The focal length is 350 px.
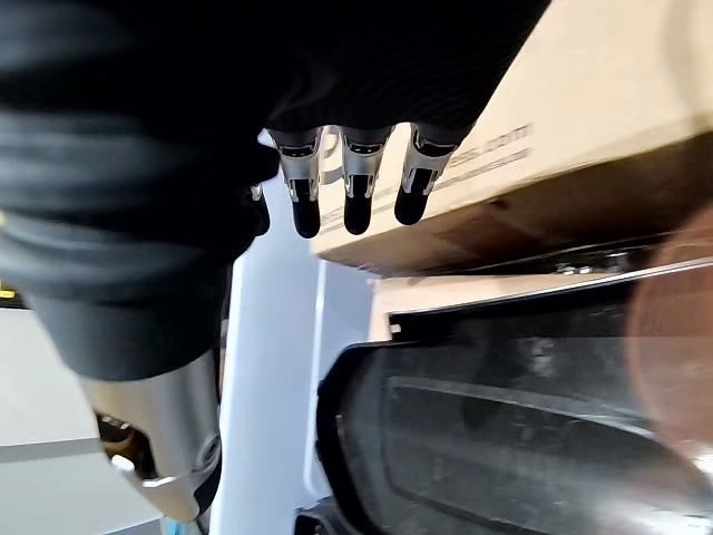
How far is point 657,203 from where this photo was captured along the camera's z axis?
0.118 meters

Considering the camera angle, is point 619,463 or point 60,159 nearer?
point 60,159

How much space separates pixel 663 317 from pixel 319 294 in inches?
8.13

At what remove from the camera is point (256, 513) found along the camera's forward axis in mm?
279

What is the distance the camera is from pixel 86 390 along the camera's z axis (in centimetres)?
6.2

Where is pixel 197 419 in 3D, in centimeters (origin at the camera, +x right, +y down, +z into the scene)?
(-2.9, 2.7, 7.1)

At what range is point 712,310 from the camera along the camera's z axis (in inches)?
4.12

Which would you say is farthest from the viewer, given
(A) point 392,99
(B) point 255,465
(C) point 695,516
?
(B) point 255,465

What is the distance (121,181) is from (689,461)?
0.526 feet

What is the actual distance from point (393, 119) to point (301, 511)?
0.300 m

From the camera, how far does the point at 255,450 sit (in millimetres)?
275

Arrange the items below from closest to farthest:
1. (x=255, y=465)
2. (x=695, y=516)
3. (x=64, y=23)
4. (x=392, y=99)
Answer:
1. (x=64, y=23)
2. (x=392, y=99)
3. (x=695, y=516)
4. (x=255, y=465)

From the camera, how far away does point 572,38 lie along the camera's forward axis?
114 mm

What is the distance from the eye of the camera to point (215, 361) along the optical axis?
2.73 inches

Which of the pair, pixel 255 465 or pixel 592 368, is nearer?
pixel 592 368

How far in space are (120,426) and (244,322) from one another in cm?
20.3

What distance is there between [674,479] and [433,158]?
12.3 centimetres

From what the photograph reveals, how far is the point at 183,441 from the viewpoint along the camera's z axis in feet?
0.234

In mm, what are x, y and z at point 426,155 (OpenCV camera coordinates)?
(27, -40, 109)

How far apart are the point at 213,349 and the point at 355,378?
17.3 centimetres

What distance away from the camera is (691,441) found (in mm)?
104

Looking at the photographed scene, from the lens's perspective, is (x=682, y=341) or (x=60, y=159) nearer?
(x=60, y=159)

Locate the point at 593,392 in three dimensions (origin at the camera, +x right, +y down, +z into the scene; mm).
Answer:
(89, 38, 125)
